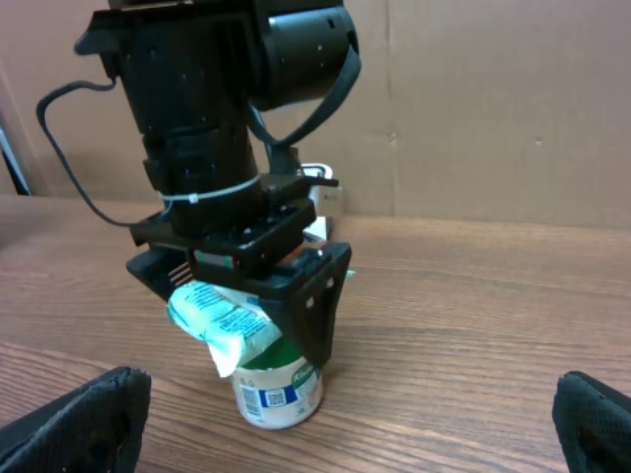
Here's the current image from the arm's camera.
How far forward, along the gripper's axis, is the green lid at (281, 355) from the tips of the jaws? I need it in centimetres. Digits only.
15.2
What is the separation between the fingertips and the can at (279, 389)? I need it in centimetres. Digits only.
21.7
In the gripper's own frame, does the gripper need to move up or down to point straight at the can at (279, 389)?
down
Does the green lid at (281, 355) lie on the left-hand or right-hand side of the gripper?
left
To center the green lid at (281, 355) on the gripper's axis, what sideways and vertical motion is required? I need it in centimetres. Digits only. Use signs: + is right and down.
[-4.8, 11.9]
